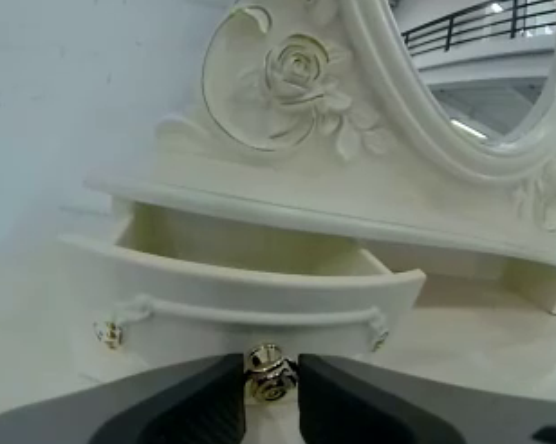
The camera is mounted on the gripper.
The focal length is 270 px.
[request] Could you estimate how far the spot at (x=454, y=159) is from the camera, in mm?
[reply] Estimated at 289 mm.
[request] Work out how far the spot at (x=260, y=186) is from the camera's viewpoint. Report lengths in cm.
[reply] 26 cm from the camera.
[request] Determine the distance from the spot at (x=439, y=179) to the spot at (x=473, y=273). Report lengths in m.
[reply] Around 0.18 m.
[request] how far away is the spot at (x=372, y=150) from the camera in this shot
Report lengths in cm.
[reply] Around 28 cm.
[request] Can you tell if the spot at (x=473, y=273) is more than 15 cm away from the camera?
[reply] Yes
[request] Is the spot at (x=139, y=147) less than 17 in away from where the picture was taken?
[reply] Yes
